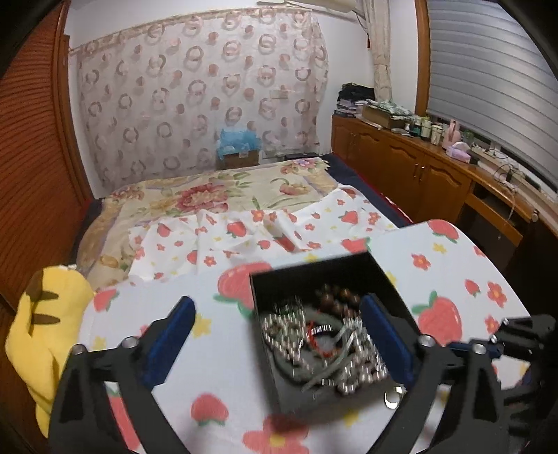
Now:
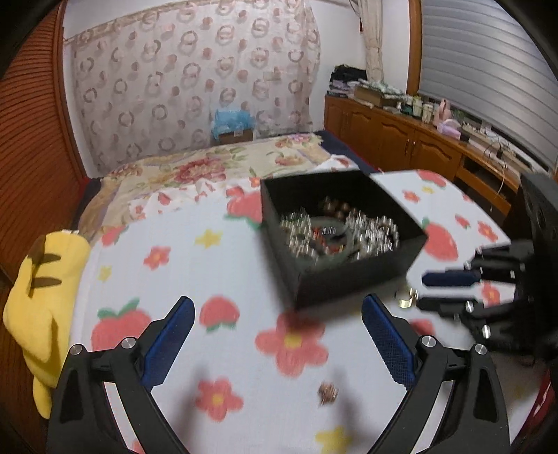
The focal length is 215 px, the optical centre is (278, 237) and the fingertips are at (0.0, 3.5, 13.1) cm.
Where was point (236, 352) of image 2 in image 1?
[226, 446]
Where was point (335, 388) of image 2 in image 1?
out of view
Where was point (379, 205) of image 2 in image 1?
[382, 293]
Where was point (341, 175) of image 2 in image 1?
[340, 261]
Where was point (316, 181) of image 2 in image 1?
[312, 269]
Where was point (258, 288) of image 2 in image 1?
[247, 389]
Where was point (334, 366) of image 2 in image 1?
out of view
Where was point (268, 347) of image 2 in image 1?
[254, 445]
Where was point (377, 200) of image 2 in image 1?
[380, 288]
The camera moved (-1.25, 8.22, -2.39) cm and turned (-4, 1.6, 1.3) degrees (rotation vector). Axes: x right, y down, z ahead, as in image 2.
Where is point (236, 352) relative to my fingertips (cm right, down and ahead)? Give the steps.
In image 1: (226, 446)
Lens distortion: too large to triangulate
Depth ≈ 14.8 cm
Right of the camera ≈ -3.3 cm
Down from the camera ≈ 8.9 cm
From the fingertips = (right, down, depth) - fingertips = (-3.3, 8.9, 14.8) - (0.0, 3.5, 13.1) = (-3.3, 5.4, 1.7) cm
Between the fingers? no
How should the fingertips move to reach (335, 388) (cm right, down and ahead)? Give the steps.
In image 1: out of view, so can't triangulate
Depth ≈ 12.6 cm
Right of the camera ≈ 4.2 cm
Down from the camera ≈ 11.1 cm
From the fingertips = (right, down, depth) - fingertips = (4.2, 11.1, 12.6) - (0.0, 3.5, 13.1) = (4.2, 7.6, -0.5) cm
Between the fingers? no
